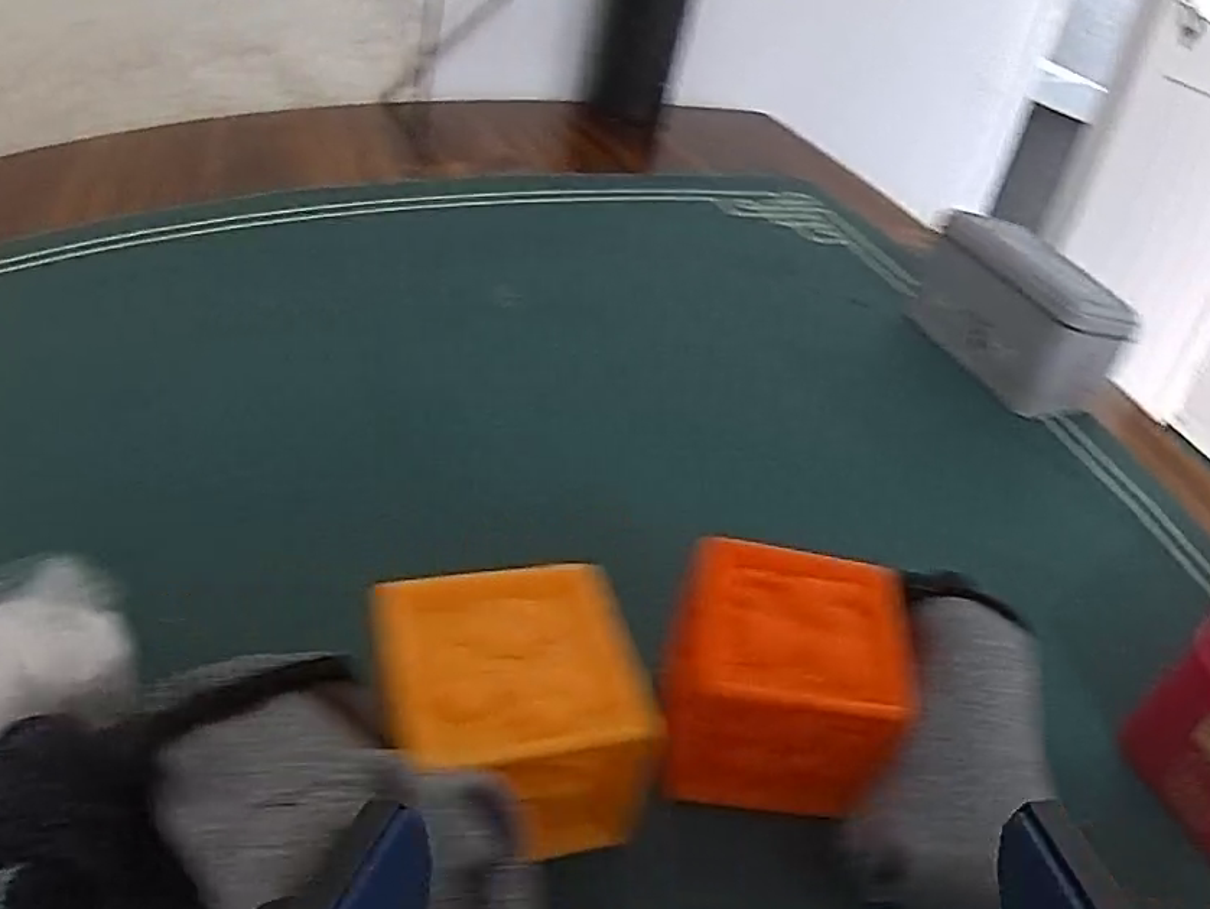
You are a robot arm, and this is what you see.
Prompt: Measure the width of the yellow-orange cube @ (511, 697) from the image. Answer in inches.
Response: 2.4 in

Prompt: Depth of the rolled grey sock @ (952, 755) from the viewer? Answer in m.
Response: 0.202 m

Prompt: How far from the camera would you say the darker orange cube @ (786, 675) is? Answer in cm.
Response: 21.7 cm

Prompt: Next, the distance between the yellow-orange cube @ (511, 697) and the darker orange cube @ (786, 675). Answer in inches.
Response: 2.7 in

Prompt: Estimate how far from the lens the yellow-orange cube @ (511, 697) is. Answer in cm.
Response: 19.2 cm

